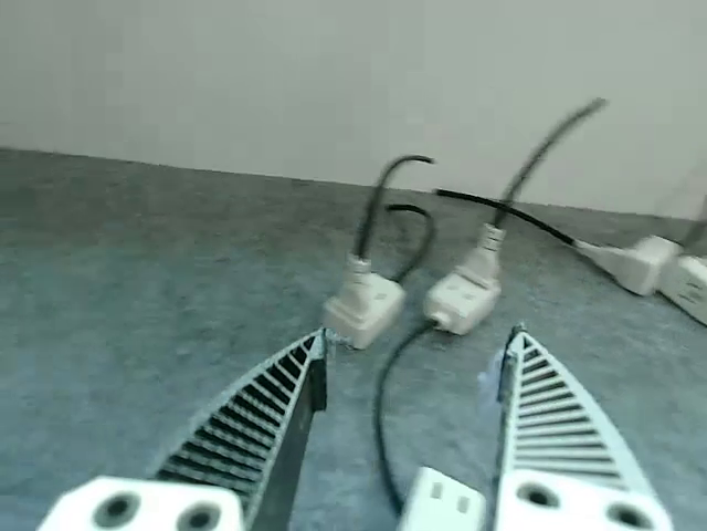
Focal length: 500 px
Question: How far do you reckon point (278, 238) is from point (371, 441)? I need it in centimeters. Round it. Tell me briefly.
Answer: About 18 centimetres.

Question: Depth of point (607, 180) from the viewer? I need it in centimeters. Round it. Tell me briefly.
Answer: Approximately 45 centimetres.

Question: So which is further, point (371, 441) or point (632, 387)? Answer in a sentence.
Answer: Point (632, 387) is further.

